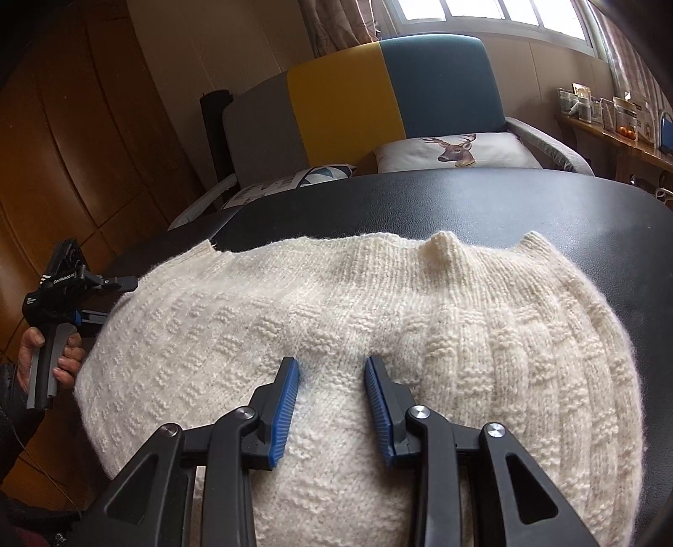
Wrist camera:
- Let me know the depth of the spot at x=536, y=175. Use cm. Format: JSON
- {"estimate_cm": 26.2}
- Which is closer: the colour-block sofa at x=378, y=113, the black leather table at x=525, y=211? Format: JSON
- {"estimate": "black leather table"}
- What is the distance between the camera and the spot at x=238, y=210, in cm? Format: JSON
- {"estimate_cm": 49.5}
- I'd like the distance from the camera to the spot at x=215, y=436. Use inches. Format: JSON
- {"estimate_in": 2.5}
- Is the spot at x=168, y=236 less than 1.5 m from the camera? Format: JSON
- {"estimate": true}
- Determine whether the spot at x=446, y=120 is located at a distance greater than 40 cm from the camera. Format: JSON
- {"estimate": true}
